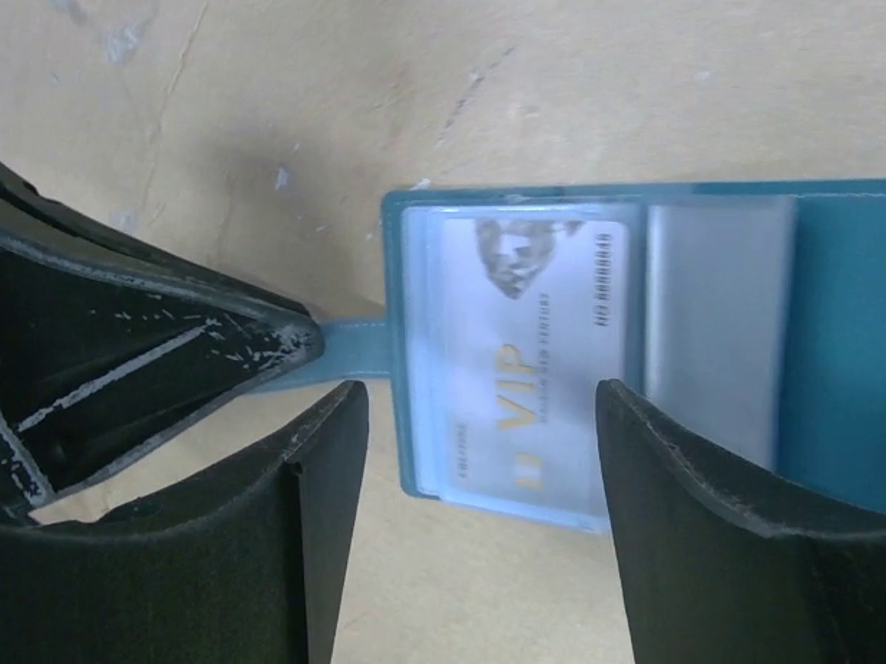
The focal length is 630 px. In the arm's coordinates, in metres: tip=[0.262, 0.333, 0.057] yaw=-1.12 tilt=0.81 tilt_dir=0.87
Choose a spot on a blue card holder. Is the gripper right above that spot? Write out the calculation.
Blue card holder: pixel (880, 252)
Going straight down, the gripper lands at: (529, 362)
Offset right in the picture: about 0.086 m
Offset up in the picture: about 0.034 m
Picture right, in the arm's axes = (cos(yaw), sin(yaw)) = (cos(-1.12), sin(-1.12)) = (0.436, -0.900)
Picture up, in the arm's axes = (-sin(yaw), cos(yaw)) = (0.900, 0.436)
Move = offset right * picture right + offset up * picture up = 0.086 * (0.436, -0.900) + 0.034 * (0.900, 0.436) = (0.068, -0.063) m
Goal = tip + move = (0.262, 0.333) + (0.068, -0.063) = (0.330, 0.270) m
Length of the move = sqrt(0.068^2 + (-0.063)^2) = 0.093 m
Lined up (within 0.02 m)? 0.093 >= 0.02, so no
